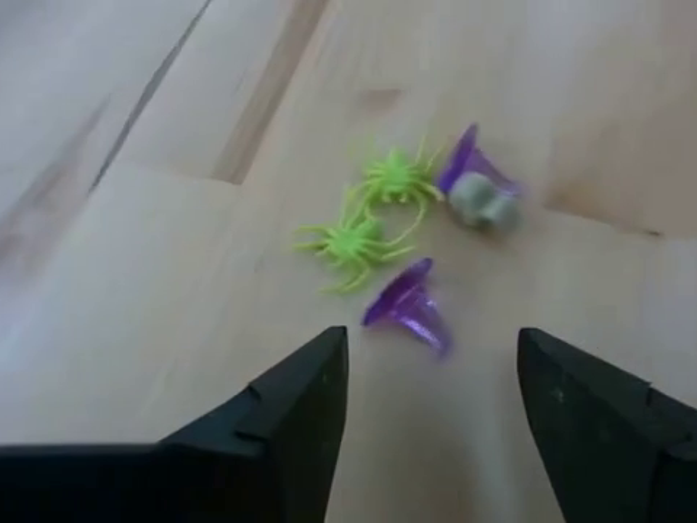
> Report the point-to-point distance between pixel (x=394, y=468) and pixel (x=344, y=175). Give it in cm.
Straight line: 8.1 centimetres.
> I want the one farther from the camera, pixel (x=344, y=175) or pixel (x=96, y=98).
Farther: pixel (x=96, y=98)
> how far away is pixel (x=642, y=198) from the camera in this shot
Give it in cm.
Close to 12.7 centimetres.
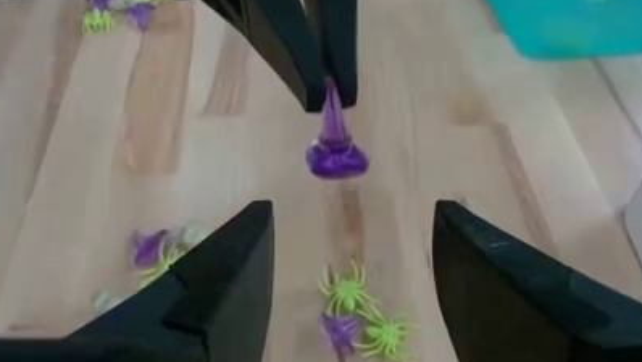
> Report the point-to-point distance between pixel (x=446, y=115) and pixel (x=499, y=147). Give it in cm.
Straight line: 4.2 centimetres.
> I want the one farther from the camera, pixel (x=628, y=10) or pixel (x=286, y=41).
Farther: pixel (x=628, y=10)
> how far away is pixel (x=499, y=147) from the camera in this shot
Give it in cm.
Close to 34.5 centimetres.
